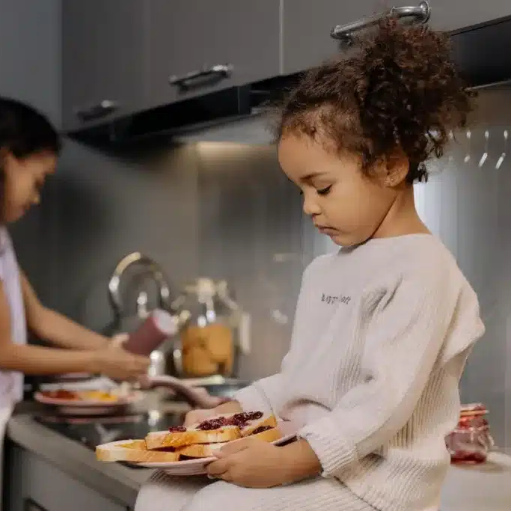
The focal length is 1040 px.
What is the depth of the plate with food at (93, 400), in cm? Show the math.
Opposite edges: (34, 398), (138, 400)
True size: about 21.7 cm
Size in the image = sqrt((138 - 34)^2 + (400 - 398)^2) = 104 px
Depth = focal length * true size / size in the image = 1040 * 21.7 / 104 = 217.0 cm
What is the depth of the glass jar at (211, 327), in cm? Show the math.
Opposite edges: (206, 277), (206, 377)
True size: about 23.9 cm
Size in the image = 377 - 277 = 100 px
Depth = focal length * true size / size in the image = 1040 * 23.9 / 100 = 248.6 cm
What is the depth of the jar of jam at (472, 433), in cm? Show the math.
Opposite edges: (469, 403), (469, 463)
True size: about 9.0 cm
Size in the image = 463 - 403 = 60 px
Depth = focal length * true size / size in the image = 1040 * 9.0 / 60 = 156.0 cm
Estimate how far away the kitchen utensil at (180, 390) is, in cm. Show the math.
Opposite edges: (147, 378), (219, 405)
True size: about 15.2 cm
Size in the image = sqrt((219 - 147)^2 + (405 - 378)^2) = 77 px
Depth = focal length * true size / size in the image = 1040 * 15.2 / 77 = 205.3 cm
